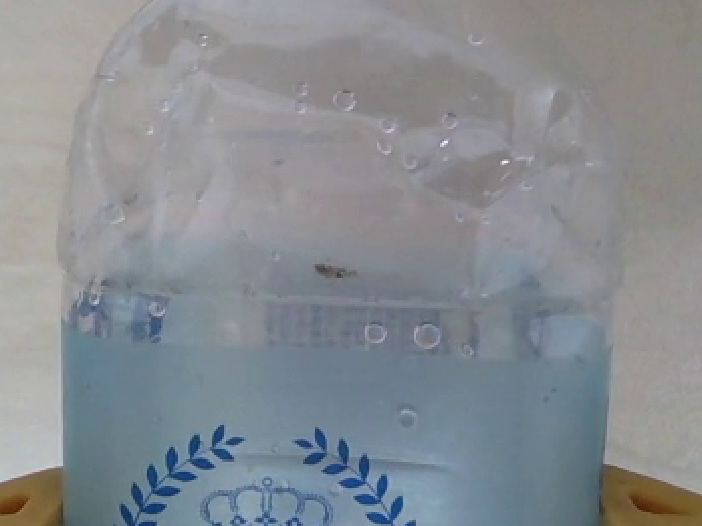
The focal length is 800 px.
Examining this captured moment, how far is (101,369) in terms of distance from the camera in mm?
75

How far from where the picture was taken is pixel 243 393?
7.2 centimetres

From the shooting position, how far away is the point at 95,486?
0.249ft

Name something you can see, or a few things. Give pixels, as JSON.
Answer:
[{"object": "clear bottle", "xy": [335, 242]}]

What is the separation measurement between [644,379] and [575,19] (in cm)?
8.8

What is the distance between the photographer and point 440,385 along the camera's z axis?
0.07 m

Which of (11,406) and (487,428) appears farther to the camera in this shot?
(11,406)

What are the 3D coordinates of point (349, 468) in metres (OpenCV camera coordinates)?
(0.000, 0.018, 0.071)

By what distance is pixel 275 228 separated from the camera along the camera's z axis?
0.07 metres

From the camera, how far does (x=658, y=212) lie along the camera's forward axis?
7.54 inches

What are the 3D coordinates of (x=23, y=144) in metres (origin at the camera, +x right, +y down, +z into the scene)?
(-0.085, -0.031, 0.200)

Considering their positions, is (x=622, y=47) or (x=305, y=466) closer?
(x=305, y=466)

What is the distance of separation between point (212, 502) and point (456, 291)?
2.9 centimetres

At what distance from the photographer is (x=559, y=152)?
0.07 meters

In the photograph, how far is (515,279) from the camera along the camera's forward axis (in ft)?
0.23

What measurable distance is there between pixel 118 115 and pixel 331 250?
0.091 ft

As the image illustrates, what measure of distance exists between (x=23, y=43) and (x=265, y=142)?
0.15 metres
